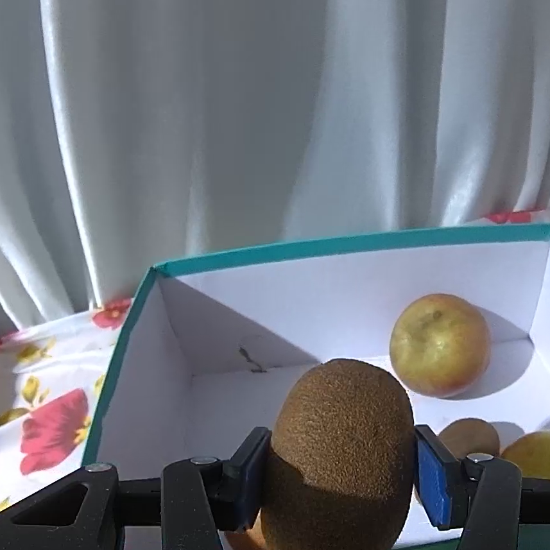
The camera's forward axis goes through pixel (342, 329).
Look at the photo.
Tell me the coordinates of the brown kiwi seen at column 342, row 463 in the camera's frame of reference, where the axes are x forward, y right, z up, in m. (0.114, 0.001, -0.035)
